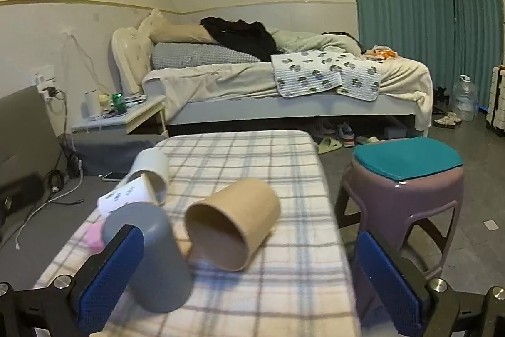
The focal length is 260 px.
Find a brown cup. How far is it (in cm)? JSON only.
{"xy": [215, 218], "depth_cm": 30.5}
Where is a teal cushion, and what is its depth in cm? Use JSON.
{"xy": [398, 160], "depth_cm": 53.3}
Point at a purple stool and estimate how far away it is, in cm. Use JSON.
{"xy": [391, 207], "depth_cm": 47.7}
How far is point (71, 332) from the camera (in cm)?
4.1
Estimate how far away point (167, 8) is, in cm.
225.6
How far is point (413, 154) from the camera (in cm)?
55.4
